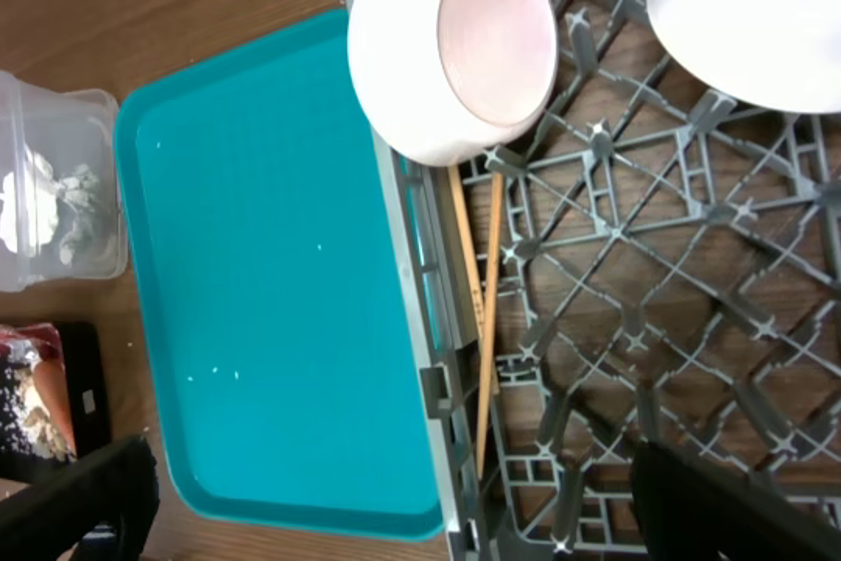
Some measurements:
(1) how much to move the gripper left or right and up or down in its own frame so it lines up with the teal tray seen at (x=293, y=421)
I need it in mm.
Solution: 90 mm left, 228 mm down.
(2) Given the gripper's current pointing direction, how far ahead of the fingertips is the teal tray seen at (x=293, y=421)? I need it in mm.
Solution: Approximately 279 mm.
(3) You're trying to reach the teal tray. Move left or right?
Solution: Left.
